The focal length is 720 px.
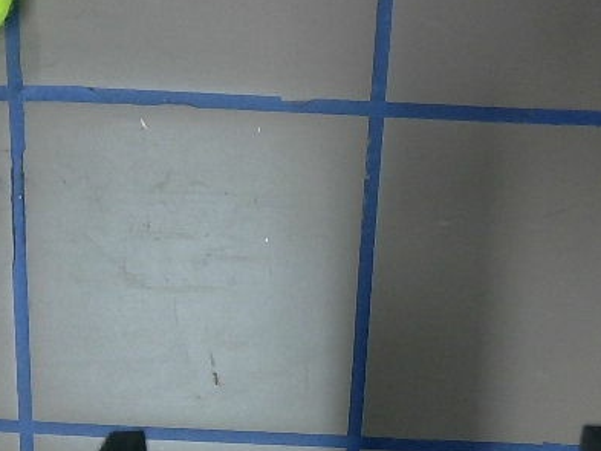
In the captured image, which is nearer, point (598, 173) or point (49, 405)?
point (598, 173)

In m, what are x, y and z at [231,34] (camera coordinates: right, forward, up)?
(-0.044, 0.472, 0.123)

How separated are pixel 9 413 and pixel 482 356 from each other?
343 millimetres

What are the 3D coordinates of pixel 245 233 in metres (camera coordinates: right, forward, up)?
(-0.038, 0.491, -0.005)

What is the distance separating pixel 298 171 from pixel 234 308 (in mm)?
105

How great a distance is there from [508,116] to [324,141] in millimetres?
122

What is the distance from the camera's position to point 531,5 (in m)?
0.47

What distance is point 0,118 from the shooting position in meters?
0.48

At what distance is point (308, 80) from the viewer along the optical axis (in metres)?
0.47

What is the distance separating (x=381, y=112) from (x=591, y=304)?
19.9cm

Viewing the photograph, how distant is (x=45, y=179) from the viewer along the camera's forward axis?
1.601 feet

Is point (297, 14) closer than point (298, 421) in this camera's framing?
Yes

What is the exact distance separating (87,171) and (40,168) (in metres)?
0.03

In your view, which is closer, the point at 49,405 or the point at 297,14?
the point at 297,14

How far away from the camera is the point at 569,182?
0.48 metres

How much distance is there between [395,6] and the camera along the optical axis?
18.39 inches

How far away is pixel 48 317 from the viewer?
1.649 ft

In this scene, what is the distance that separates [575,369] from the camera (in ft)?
1.64

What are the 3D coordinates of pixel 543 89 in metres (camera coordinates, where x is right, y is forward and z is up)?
(0.159, 0.473, 0.089)

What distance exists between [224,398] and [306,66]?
0.24 m

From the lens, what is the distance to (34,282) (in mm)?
499
